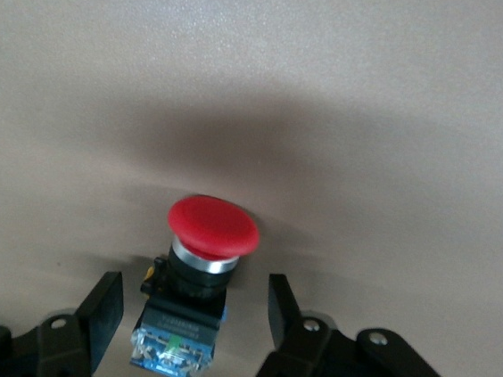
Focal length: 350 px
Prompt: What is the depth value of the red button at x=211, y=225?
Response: approximately 14.3 centimeters

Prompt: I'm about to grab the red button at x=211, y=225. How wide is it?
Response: approximately 3.9 centimeters

